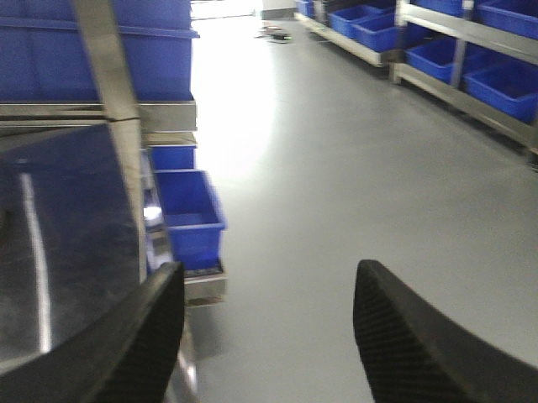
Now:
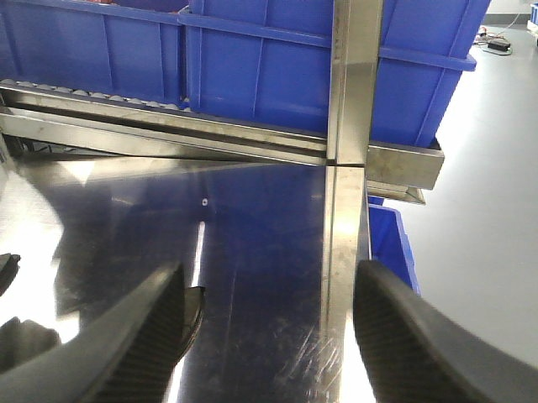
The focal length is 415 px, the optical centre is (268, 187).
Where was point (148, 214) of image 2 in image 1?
out of view
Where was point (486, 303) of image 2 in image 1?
[292, 231]
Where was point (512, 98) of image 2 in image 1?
[295, 77]
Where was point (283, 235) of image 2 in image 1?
[72, 170]
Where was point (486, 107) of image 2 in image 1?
[276, 87]
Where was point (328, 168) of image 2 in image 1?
[109, 124]
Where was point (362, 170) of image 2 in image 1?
[136, 120]
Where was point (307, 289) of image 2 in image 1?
[91, 193]
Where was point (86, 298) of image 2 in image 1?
out of view
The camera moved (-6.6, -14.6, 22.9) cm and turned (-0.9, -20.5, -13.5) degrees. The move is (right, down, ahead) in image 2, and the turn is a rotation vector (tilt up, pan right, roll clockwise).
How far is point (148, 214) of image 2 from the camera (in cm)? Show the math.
Same point in image 1: out of view, so can't triangulate
Depth ≈ 57.0 cm
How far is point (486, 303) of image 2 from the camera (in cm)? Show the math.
Same point in image 1: (292, 231)
Lens distortion: small
Without the rotation = (292, 231) rotated by (0.9, 20.5, 13.5) degrees = (438, 251)
Parallax in y = 251 - 303 = -52 px
Pixels from centre = 251 - 187 = 64 px
Depth = (focal length · move down - pixels from centre · move ahead) / parallax = (415 · (-14.6) - 64 · 22.9) / (-52) = (-6059 - 1465.6) / (-52) = -7524.6 / (-52) = 144.7 cm
